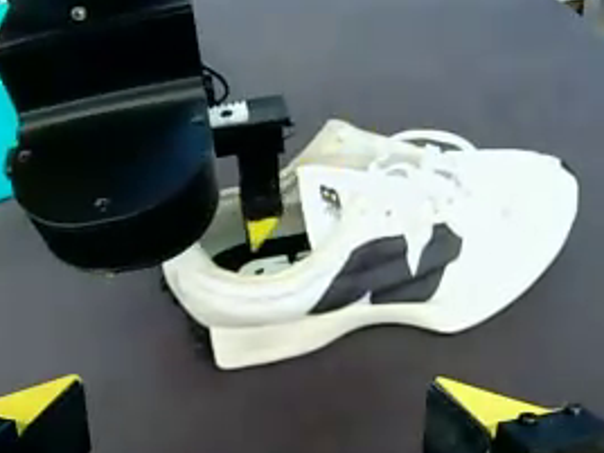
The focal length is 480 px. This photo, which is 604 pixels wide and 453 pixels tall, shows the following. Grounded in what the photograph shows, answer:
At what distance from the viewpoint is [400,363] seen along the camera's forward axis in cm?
29.7

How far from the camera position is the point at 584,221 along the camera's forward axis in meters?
0.338

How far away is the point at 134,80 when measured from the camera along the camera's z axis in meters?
0.144

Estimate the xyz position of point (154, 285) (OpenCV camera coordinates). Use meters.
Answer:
(-0.118, 0.048, 0.370)

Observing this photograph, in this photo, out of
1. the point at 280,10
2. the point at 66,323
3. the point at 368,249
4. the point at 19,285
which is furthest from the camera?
the point at 280,10

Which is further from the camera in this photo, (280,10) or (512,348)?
(280,10)

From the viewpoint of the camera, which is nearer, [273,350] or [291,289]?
[291,289]

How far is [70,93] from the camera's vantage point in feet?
0.464

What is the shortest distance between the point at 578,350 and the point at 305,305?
0.190m

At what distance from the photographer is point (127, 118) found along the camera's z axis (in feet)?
0.477

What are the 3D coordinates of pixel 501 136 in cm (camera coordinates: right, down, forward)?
(18.8, -8.2, 41.4)

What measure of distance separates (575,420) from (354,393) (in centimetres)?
22.9

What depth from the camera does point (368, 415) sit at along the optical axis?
0.279 metres

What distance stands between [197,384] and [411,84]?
36.4 centimetres

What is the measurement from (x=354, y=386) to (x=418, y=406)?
43 mm

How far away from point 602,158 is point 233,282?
1.144 feet

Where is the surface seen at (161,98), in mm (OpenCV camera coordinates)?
(-46, -42, 149)

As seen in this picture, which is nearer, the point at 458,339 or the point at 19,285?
the point at 458,339

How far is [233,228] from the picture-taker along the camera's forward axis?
1.057 ft

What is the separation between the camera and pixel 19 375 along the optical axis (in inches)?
12.85

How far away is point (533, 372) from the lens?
10.82 inches

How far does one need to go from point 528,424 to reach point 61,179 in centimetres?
13.7

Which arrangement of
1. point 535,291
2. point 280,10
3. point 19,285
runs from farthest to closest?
point 280,10 → point 19,285 → point 535,291
